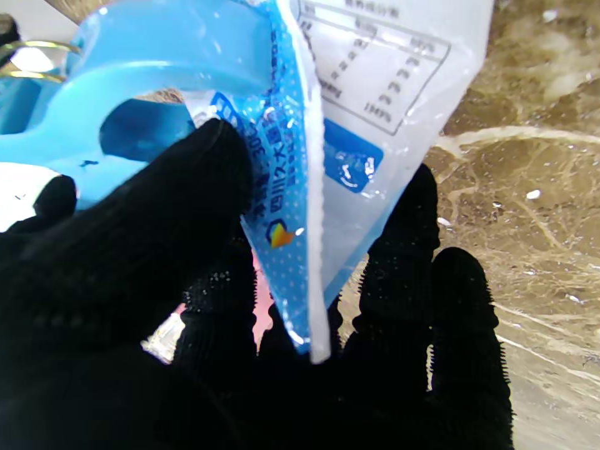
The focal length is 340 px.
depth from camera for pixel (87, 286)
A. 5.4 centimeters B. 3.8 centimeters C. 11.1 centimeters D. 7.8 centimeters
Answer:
A. 5.4 centimeters
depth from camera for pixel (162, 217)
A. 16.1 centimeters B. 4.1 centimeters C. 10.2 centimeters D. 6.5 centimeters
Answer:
D. 6.5 centimeters
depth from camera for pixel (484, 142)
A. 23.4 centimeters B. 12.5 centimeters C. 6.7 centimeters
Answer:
B. 12.5 centimeters
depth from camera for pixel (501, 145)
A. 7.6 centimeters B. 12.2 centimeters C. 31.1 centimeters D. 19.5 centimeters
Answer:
B. 12.2 centimeters
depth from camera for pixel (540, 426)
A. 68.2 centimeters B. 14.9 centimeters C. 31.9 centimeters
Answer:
C. 31.9 centimeters
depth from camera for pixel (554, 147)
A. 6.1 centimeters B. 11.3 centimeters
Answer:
B. 11.3 centimeters
